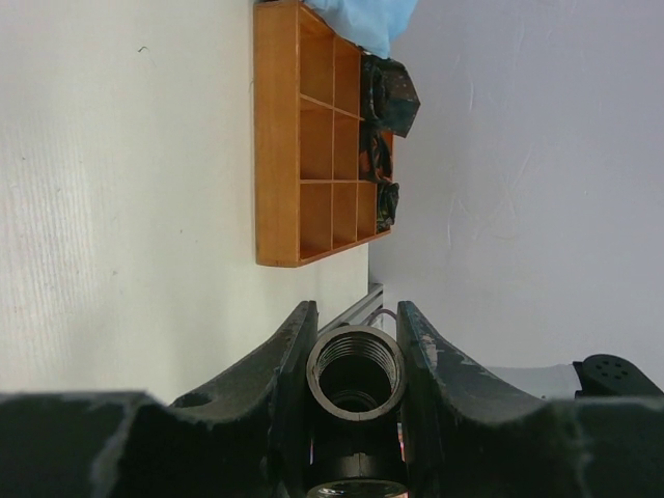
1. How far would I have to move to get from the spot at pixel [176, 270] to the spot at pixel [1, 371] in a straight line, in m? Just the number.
0.140
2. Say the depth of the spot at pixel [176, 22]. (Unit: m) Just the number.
0.353
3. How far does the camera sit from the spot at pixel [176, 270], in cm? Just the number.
37.4
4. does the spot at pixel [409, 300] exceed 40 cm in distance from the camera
Yes
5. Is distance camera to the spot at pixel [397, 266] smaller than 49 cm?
No
